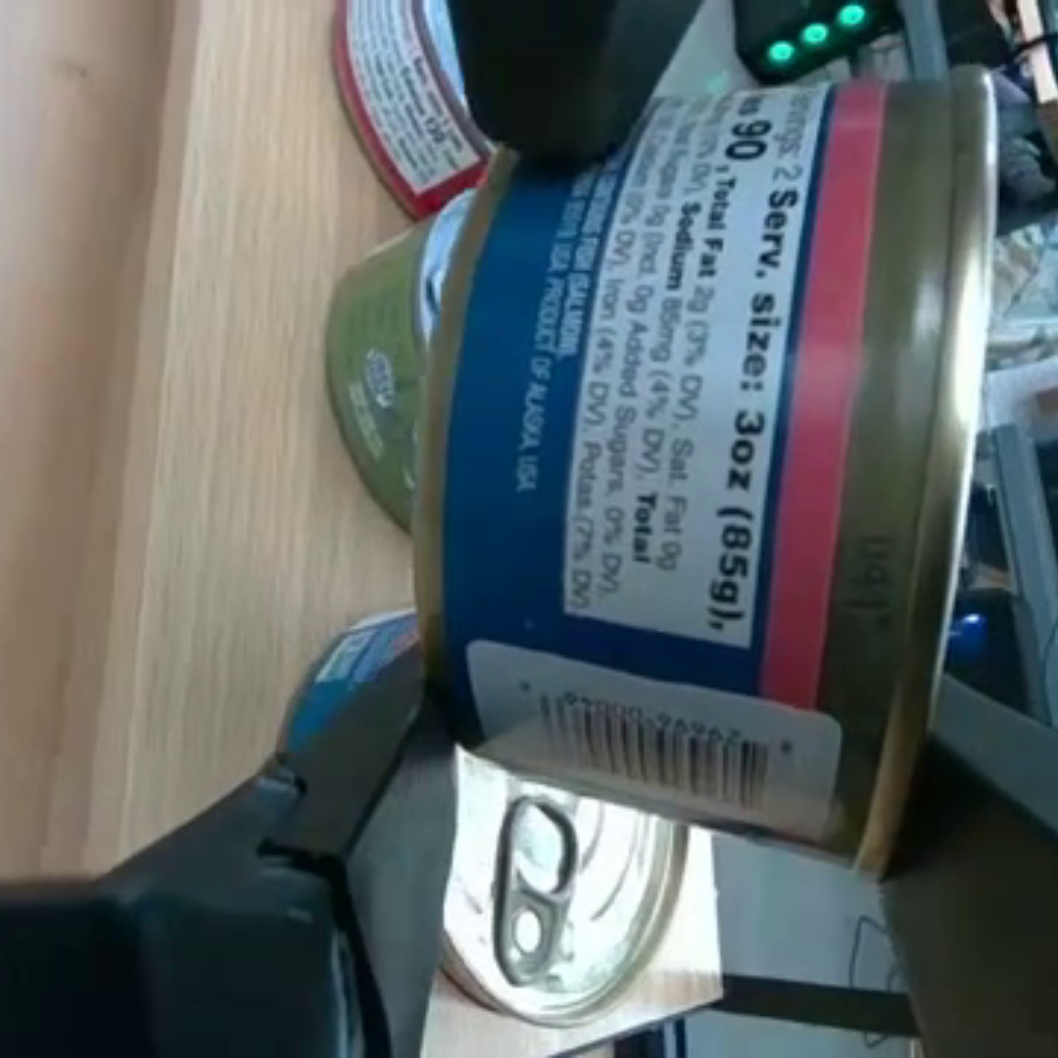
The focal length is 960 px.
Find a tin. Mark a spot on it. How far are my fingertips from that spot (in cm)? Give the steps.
Where the fingertips would meet: pixel (647, 687), depth ~ 10.9 cm
Tin: pixel (697, 421), depth ~ 7.7 cm
Ahead = object depth - fingertip depth = 7.7 - 10.9 = -3.2 cm
Right of the fingertips ~ 0.1 cm
Down from the fingertips ~ -2.7 cm
Distance = sqrt(ahead**2 + right**2 + down**2) = sqrt((-3.2)**2 + 0.1**2 + (-2.7)**2) = 4.2 cm
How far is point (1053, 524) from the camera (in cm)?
260.2
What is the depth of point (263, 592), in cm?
19.1
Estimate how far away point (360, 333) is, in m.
0.21
